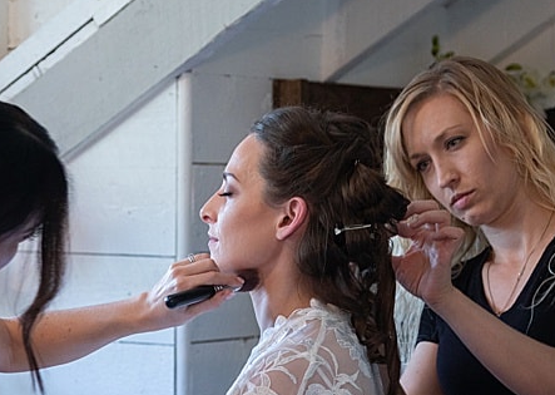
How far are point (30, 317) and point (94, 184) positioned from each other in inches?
17.1

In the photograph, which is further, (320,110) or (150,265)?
(150,265)

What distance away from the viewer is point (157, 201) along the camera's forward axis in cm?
196

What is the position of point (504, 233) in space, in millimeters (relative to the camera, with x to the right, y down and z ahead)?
(266, 43, 1669)

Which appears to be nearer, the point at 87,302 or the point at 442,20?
the point at 87,302

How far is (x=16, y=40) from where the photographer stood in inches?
78.9

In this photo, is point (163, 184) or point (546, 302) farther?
point (163, 184)

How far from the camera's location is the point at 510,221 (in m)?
1.67

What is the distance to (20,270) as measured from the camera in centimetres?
200

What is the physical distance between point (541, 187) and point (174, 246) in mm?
546

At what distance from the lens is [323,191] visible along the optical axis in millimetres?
1514

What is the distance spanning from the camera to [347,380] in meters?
1.41

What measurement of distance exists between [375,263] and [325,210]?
0.26 feet

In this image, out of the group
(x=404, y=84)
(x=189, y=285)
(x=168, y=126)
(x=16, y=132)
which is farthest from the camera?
(x=404, y=84)

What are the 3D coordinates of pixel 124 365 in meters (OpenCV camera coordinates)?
(-0.21, 0.24, 1.98)

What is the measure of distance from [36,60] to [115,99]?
12cm

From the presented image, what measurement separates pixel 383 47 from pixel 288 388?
1040 millimetres

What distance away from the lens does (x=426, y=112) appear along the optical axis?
66.1 inches

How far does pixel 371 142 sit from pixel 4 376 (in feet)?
2.46

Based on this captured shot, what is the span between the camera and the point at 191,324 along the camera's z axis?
6.39 ft

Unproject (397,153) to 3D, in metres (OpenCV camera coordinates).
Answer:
(0.14, -0.05, 1.70)

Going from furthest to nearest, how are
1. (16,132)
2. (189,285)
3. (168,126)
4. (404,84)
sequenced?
1. (404,84)
2. (168,126)
3. (189,285)
4. (16,132)

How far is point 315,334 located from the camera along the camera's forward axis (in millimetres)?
1437
